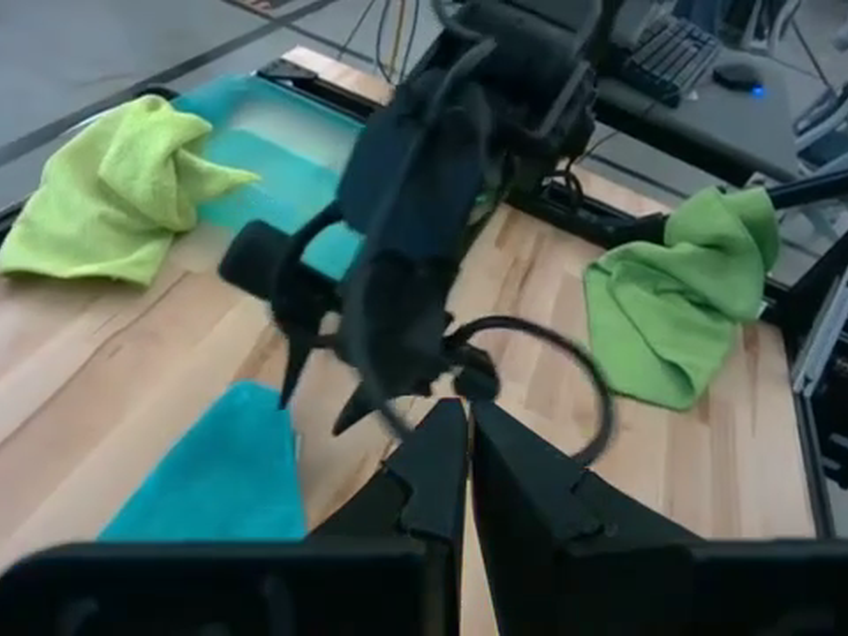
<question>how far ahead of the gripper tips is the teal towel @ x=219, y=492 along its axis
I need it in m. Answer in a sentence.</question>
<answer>Ignoring sideways offset, the teal towel @ x=219, y=492 is ahead of the fingertips along the tool axis by 0.212 metres.</answer>
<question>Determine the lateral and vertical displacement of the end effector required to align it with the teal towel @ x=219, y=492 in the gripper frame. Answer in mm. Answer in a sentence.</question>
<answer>The gripper should go 137 millimetres to the left and 172 millimetres down.</answer>
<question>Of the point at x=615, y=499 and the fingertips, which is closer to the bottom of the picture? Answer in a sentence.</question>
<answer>The point at x=615, y=499 is nearer the bottom of the picture than the fingertips.</answer>
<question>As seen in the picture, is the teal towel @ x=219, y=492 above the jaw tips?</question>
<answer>No.</answer>
